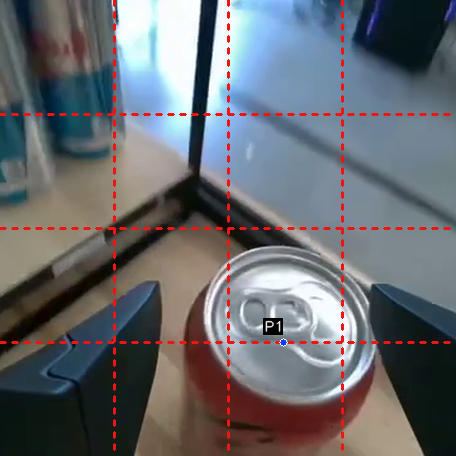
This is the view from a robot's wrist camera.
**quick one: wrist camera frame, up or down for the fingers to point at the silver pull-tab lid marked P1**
down

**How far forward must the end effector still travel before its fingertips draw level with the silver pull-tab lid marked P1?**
approximately 0.9cm

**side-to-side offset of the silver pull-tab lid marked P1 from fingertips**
0.3cm to the right

